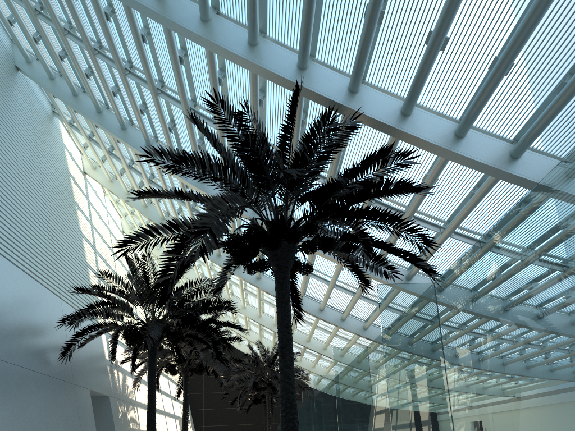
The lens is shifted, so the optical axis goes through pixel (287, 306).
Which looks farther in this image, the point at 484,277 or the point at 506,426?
the point at 484,277

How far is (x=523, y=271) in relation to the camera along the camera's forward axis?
2.85 meters

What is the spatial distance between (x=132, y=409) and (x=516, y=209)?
60.6 ft

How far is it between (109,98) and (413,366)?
1270 centimetres

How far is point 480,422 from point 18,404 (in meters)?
9.49

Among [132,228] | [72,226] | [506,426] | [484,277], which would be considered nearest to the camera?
[506,426]

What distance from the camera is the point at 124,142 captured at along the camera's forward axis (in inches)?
578

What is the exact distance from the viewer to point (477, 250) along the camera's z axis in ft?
11.3

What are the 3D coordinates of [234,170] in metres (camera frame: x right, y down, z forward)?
(-0.84, -2.17, 7.83)

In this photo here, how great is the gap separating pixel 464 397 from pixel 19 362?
385 inches

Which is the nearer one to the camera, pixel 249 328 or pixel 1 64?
pixel 1 64

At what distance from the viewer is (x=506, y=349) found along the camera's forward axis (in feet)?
10.1

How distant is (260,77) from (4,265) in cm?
691

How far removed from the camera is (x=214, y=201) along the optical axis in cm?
641

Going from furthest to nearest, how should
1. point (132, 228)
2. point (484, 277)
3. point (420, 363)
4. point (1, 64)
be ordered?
point (132, 228), point (1, 64), point (420, 363), point (484, 277)

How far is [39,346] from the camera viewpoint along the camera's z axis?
11.7 meters

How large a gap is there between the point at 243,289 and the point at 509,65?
57.6ft

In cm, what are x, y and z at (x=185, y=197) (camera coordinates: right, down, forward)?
(-164, -175, 783)

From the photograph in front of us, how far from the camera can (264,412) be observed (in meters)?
33.8

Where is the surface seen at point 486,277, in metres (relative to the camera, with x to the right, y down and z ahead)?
(1.34, -0.20, 3.31)

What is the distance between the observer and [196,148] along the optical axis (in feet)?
42.6

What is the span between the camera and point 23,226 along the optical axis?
1261 cm
